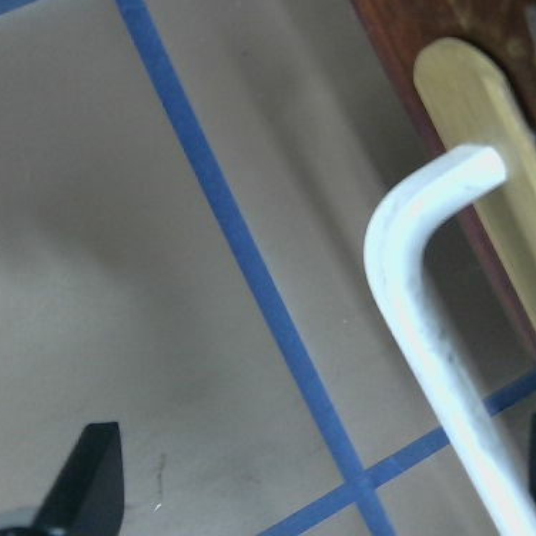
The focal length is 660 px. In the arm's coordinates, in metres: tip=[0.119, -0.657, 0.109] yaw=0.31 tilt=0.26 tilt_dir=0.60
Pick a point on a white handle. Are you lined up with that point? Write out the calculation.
White handle: at (426, 308)
Where the gripper would land: (232, 329)
Gap right in the image ≈ 0.012 m
Gap up in the image ≈ 0.036 m
Image right, in the arm's axes = (cos(yaw), sin(yaw)) = (cos(0.31), sin(0.31)) = (0.952, 0.305)
Image up, in the arm's axes = (-sin(yaw), cos(yaw)) = (-0.305, 0.952)
Move = gap right × image right + gap up × image up = 0.012 × (0.952, 0.305) + 0.036 × (-0.305, 0.952) = (0.000, 0.038) m
New position = tip + move = (0.119, -0.657) + (0.000, 0.038) = (0.119, -0.619) m
Distance to move = √(0.000² + 0.038²) = 0.038 m
Lined up (within 0.02 m)? 0.038 ≥ 0.02, so no
